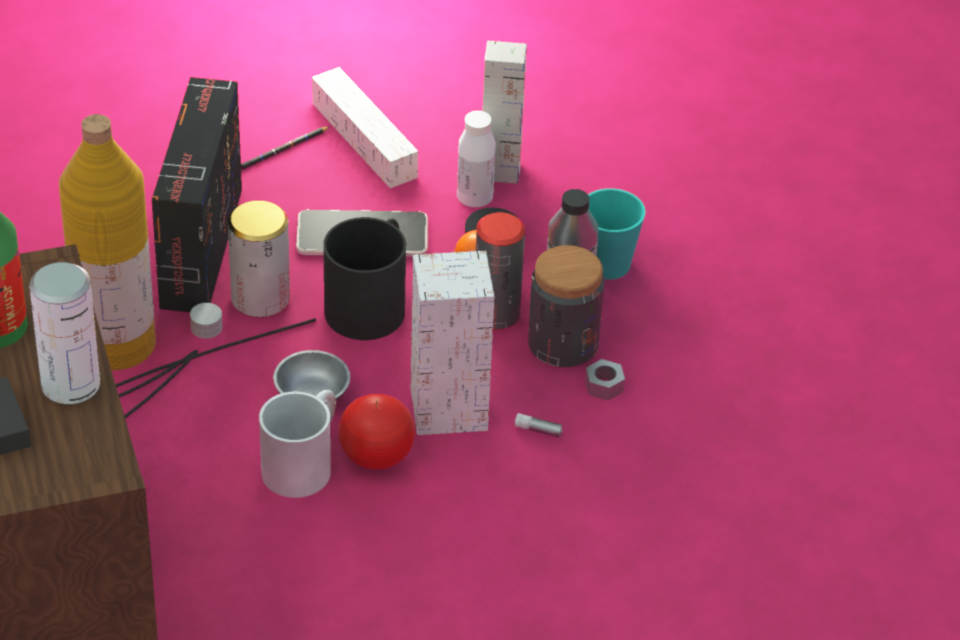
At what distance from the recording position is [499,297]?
9.443 ft

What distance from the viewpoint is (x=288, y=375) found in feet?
9.317

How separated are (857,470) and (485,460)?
39.5 cm

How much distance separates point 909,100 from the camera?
3.238 metres

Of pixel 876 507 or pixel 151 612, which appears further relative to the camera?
pixel 876 507

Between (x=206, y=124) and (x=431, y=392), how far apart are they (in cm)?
41.6

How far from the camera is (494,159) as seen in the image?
9.966 feet

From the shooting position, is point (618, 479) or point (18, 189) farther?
point (18, 189)

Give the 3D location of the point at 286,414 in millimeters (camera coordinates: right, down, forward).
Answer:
(-202, 99, 2736)

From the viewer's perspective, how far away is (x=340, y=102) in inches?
123.34

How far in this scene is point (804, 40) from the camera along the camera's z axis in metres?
3.319

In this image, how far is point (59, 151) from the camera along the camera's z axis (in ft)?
10.221

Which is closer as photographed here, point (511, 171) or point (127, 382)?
point (127, 382)

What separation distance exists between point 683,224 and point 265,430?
2.081 feet

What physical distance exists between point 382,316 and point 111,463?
1.996 ft

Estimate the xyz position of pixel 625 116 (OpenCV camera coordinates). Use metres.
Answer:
(0.178, -0.249, 3.197)

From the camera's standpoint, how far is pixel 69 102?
3183mm
